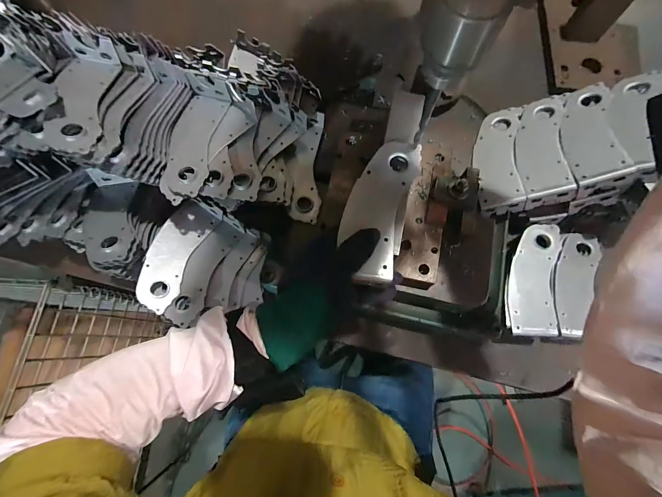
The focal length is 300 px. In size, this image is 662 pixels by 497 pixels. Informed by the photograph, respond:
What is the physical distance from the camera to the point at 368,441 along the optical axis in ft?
1.32

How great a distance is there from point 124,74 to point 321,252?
0.40 m

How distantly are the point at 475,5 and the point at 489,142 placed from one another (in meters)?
0.33

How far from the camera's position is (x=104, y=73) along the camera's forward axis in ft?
1.33

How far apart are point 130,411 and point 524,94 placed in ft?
2.83

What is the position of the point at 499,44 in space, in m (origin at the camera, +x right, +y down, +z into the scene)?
(0.374, -0.452, 0.669)

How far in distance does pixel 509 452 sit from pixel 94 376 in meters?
1.28

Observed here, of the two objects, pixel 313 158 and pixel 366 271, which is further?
pixel 313 158

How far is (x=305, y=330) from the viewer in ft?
0.93

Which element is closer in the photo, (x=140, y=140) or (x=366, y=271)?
(x=366, y=271)

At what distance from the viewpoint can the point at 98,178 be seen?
0.47 metres

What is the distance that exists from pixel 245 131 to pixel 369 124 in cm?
20.5

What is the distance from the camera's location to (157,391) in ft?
0.82

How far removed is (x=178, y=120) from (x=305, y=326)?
0.37 m

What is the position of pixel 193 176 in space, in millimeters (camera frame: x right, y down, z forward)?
(-185, -97, 405)

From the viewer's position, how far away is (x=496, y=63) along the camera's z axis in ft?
2.23

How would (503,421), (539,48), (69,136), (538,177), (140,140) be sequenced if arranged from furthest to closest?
(503,421) > (539,48) > (538,177) > (140,140) > (69,136)

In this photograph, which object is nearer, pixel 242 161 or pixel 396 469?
pixel 396 469

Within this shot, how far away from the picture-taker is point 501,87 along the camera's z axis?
68.7cm

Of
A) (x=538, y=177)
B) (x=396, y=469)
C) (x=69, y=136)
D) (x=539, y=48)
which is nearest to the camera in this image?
(x=396, y=469)

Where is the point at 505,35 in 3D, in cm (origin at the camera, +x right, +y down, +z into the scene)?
(37.9, -46.4, 65.8)

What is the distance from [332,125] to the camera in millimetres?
509

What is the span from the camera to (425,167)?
45.8 centimetres
